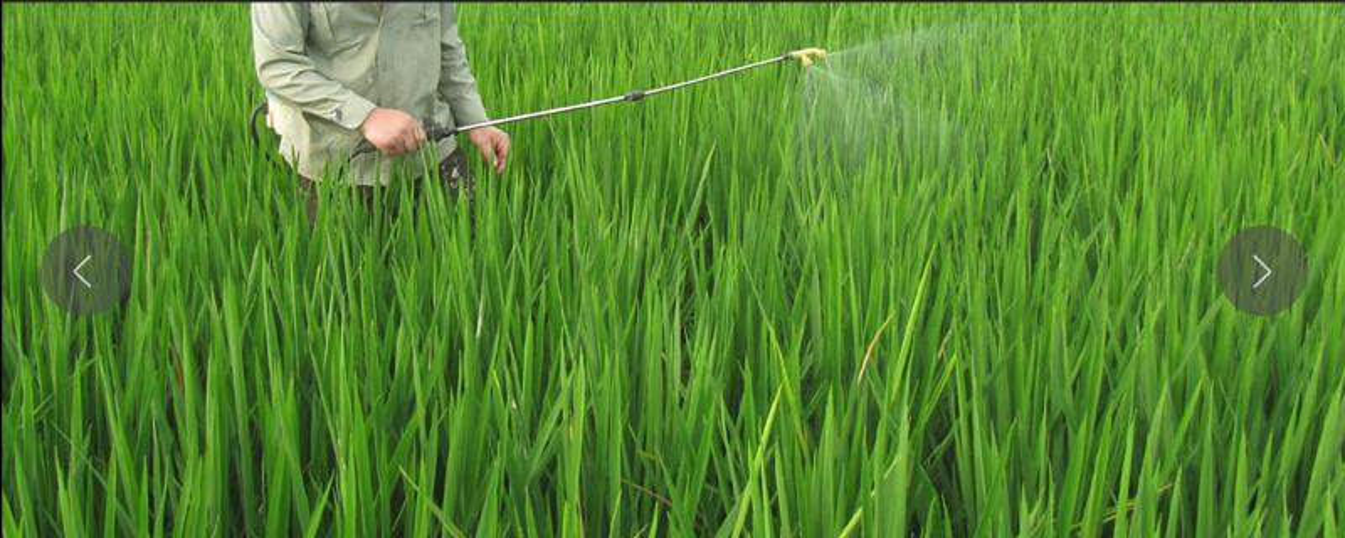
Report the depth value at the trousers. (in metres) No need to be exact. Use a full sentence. From the viewpoint of this photo, the trousers is 4.0 m away.
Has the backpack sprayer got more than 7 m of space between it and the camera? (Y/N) N.
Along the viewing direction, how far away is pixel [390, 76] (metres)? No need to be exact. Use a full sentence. The depth of pixel [390, 76] is 4.0 m.
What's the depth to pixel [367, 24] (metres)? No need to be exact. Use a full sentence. Seen from the camera, pixel [367, 24] lies at a depth of 4.0 m.
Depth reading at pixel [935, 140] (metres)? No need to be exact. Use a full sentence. Pixel [935, 140] sits 4.3 m from the camera.
